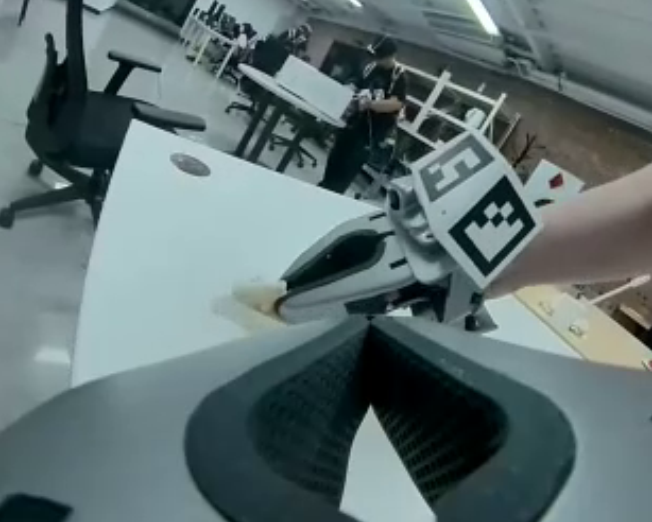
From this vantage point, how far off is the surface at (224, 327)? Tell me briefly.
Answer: Looking through the camera, the surface at (224, 327) is about 253 mm away.
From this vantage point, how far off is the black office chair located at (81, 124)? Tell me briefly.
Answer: Looking through the camera, the black office chair located at (81, 124) is about 851 mm away.
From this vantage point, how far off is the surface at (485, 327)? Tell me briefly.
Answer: Looking through the camera, the surface at (485, 327) is about 273 mm away.
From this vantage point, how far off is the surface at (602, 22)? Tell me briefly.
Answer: Looking through the camera, the surface at (602, 22) is about 1743 mm away.
